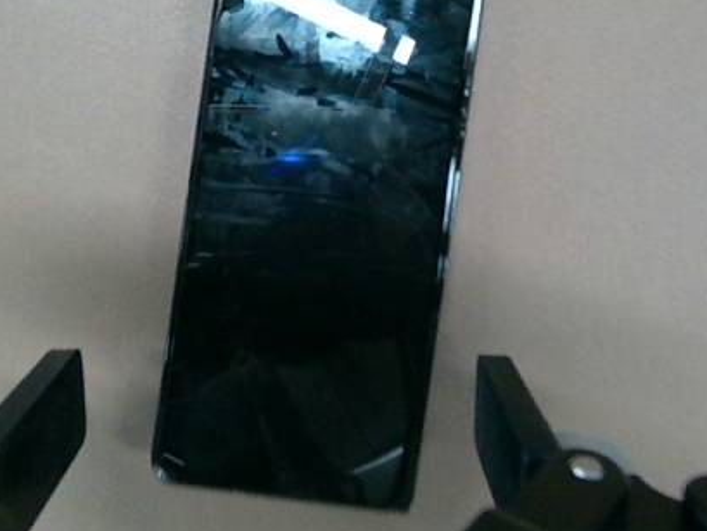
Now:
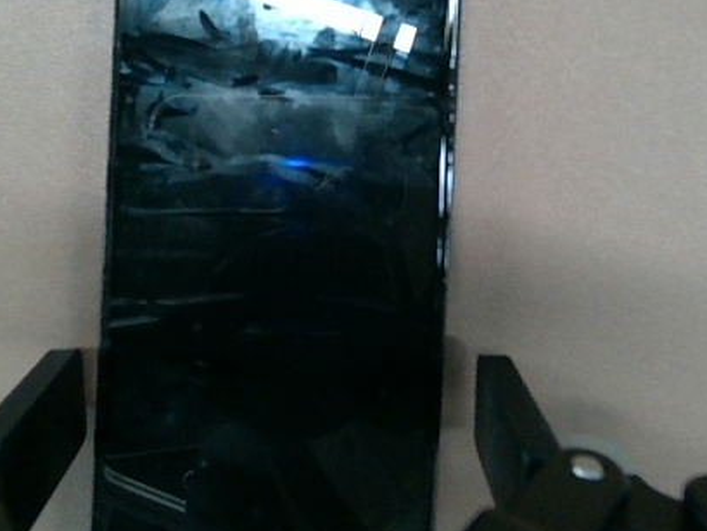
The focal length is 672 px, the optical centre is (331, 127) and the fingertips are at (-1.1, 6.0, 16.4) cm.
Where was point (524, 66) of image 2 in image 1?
[521, 98]
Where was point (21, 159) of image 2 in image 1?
[120, 136]
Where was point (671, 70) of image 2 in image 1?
[635, 111]
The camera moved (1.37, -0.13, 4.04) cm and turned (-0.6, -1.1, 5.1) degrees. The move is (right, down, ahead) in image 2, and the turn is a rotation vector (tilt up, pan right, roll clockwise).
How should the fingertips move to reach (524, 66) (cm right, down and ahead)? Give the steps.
Match in image 1: (521, 98)
Lens distortion: small
Corrected for the turn = (521, 98) rotated by (0.6, 1.1, -5.1) degrees = (531, 73)
Shift in x = 531 - 524 = 7 px, too small to triangulate
Depth by eye ≈ 15.1 cm
Right of the camera = (x - centre x) · depth / focal length = (524 - 331) · 15.1 / 672 = 4.3 cm
Down from the camera = (y - centre y) · depth / focal length = (66 - 127) · 15.1 / 672 = -1.4 cm
From the fingertips = (right, down, depth) - fingertips = (4.3, -1.4, 15.1) - (-1.1, 6.0, 16.4) = (5.4, -7.4, -1.3) cm
Between the fingers? no
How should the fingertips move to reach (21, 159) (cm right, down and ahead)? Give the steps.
Match in image 1: (120, 136)
Lens distortion: small
Corrected for the turn = (120, 136) rotated by (0.6, 1.1, -5.1) degrees = (135, 147)
Shift in x = 135 - 21 = 114 px
Pixels from centre = 135 - 331 = -196 px
Depth = (focal length · move right - pixels from centre · move ahead) / shift = (672 · 1.37 - (-196) · 4.04) / 114 = (920.64 - (-791.84)) / 114 = 1712.48 / 114 = 15.0 cm
Right of the camera = (x - centre x) · depth / focal length = (21 - 331) · 15.0 / 672 = -6.9 cm
Down from the camera = (y - centre y) · depth / focal length = (159 - 127) · 15.0 / 672 = 0.7 cm
From the fingertips = (right, down, depth) - fingertips = (-6.9, 0.7, 15.0) - (-1.1, 6.0, 16.4) = (-5.8, -5.3, -1.4) cm
Between the fingers? no
